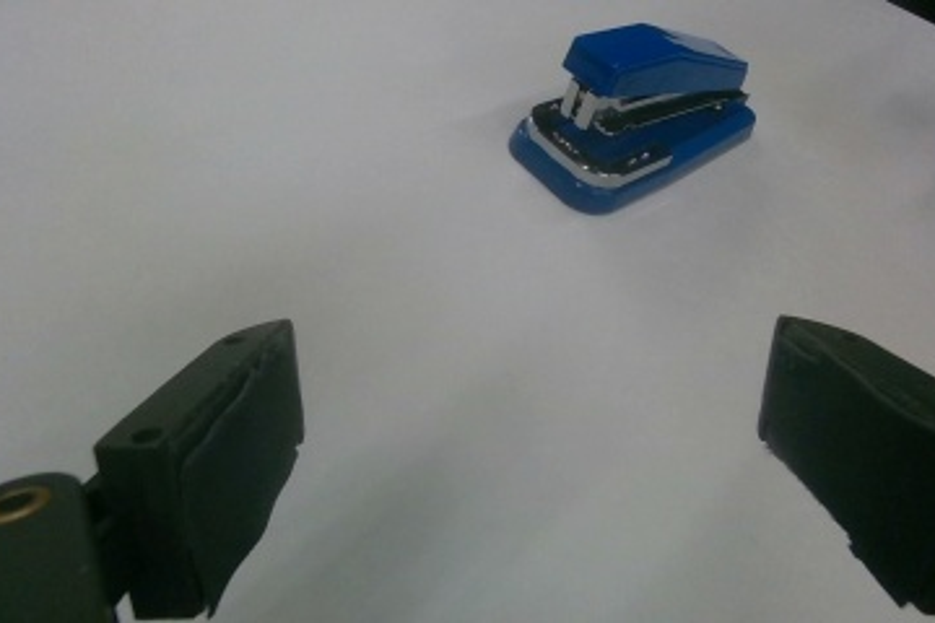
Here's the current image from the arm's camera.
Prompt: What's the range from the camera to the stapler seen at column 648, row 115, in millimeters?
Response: 239 millimeters

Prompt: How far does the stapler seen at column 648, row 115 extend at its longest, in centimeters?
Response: 10.3 centimeters

